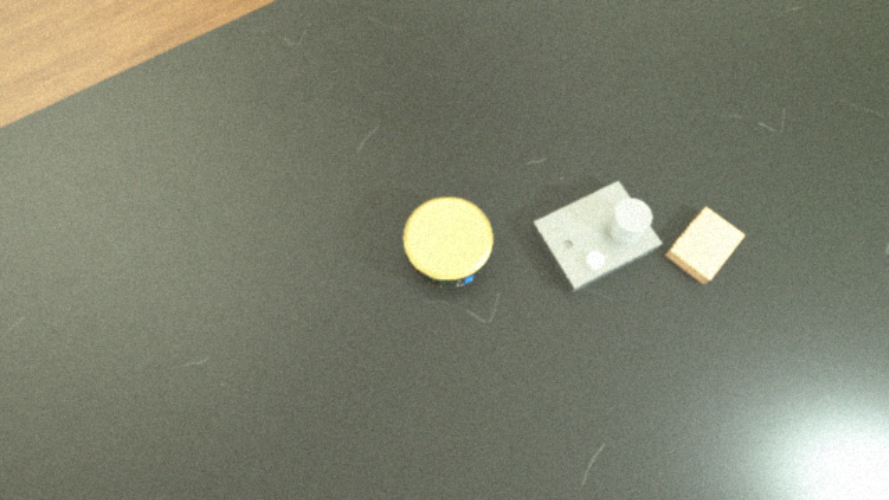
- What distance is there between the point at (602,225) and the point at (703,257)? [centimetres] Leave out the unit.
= 10.3
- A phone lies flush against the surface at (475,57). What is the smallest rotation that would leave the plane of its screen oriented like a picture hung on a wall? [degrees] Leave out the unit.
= 90
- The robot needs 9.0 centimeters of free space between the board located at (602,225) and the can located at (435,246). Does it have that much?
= no
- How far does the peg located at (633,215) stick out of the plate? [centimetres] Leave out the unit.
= 2.7
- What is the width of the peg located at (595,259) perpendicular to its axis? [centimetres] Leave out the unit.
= 1.5
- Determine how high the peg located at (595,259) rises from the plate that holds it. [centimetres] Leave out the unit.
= 0.7
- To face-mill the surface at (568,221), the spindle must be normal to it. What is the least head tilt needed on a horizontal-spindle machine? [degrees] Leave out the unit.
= 90
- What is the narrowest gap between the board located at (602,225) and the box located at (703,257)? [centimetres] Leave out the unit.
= 1.1
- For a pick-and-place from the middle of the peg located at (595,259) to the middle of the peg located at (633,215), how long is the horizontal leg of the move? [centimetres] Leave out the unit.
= 5.1
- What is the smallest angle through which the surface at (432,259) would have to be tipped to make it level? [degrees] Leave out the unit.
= 0
